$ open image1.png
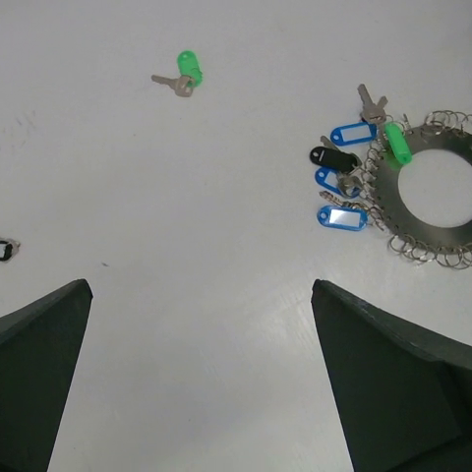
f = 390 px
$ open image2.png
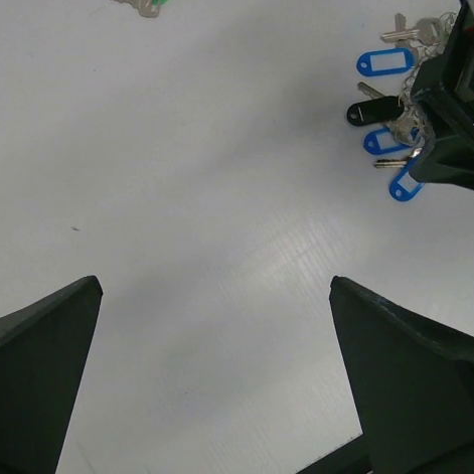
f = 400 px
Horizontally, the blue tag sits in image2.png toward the right.
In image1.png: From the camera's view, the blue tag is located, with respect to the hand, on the right.
